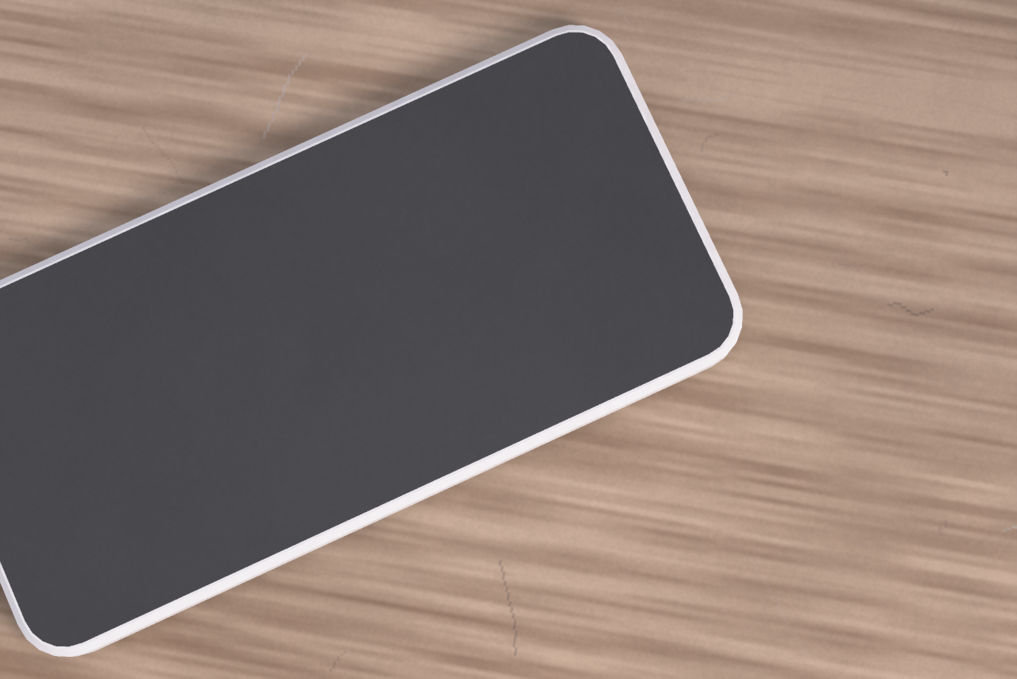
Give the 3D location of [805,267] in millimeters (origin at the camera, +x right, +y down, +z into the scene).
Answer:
(60, -15, 396)

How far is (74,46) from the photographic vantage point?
0.407m

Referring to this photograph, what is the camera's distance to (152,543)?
1.260 feet

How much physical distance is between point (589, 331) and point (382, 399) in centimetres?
4.3

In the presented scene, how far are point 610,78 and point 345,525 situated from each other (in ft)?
0.343

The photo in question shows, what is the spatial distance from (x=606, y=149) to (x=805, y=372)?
0.198ft

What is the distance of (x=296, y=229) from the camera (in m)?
0.392

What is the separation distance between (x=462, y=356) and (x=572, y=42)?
0.223 ft

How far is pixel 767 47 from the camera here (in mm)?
402

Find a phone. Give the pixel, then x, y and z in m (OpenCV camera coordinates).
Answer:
[342,336], at (-0.033, -0.001, 0.388)

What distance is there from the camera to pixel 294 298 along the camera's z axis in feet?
1.279

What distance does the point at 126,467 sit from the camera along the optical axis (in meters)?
0.386

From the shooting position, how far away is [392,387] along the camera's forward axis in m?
0.387

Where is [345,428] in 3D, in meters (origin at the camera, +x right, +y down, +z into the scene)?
(-0.032, 0.018, 0.386)

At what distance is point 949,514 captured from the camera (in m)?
0.389
